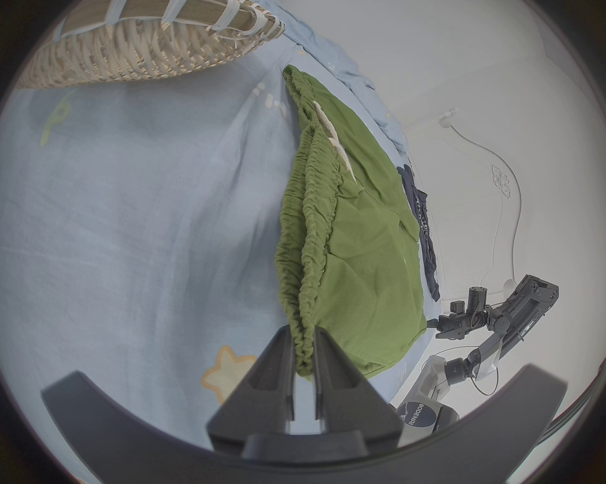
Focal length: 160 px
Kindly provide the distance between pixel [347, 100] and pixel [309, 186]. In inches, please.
about 19.5 inches
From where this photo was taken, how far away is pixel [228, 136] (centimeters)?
about 10.5 centimeters
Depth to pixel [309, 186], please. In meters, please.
about 0.102 meters
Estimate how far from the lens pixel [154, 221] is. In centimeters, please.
about 6.6 centimeters
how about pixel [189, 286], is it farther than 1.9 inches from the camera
yes
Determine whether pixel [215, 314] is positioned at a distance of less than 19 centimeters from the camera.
yes
